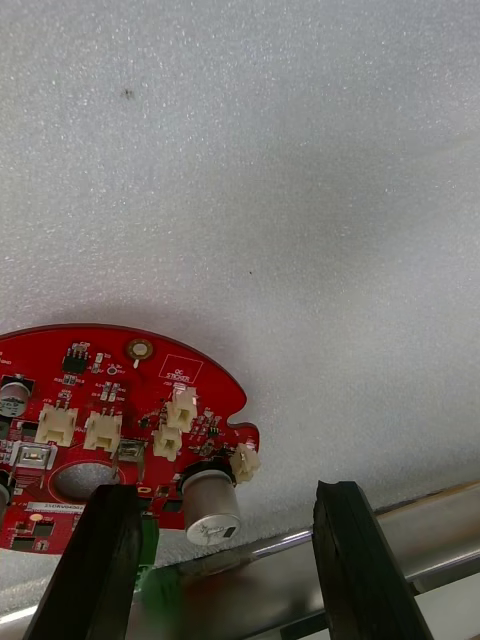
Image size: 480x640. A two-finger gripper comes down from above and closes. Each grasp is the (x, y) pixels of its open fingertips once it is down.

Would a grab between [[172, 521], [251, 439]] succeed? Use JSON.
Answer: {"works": true}

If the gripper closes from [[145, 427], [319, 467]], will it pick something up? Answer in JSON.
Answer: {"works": false, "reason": "slips"}

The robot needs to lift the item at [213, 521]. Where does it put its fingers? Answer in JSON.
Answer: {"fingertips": [[128, 453], [277, 514]]}

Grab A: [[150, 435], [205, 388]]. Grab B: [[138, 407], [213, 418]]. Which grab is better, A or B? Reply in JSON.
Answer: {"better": "B", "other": "slips"}

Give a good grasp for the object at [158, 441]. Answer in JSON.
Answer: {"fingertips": [[81, 385], [259, 436]]}

